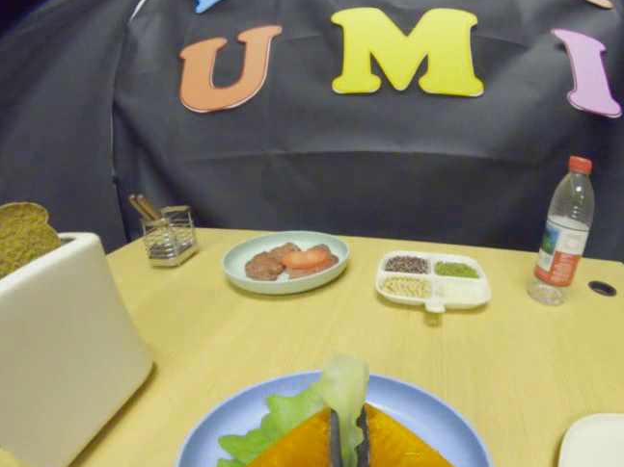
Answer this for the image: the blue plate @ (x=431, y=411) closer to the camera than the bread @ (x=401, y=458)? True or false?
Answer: False.
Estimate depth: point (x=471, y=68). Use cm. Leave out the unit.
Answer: 55.3
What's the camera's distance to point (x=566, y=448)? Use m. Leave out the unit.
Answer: 0.112
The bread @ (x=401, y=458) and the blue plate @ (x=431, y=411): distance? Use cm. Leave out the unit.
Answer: 13.6
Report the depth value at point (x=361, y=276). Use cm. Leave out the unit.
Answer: 46.8
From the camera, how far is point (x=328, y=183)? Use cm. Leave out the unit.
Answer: 73.3
